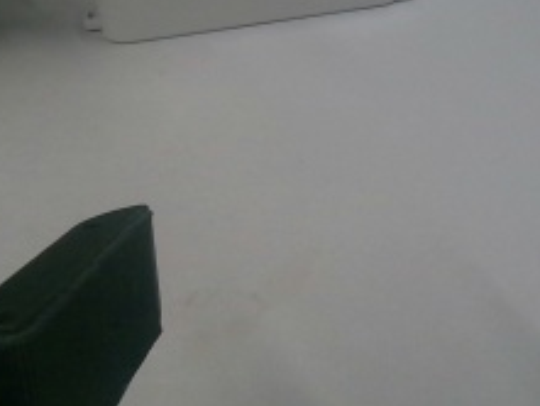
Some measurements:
larger camera distance point [526, 223] or point [101, 348]	point [526, 223]
measured distance point [519, 240] to point [348, 267]	70 mm
depth of point [455, 79]	292 mm
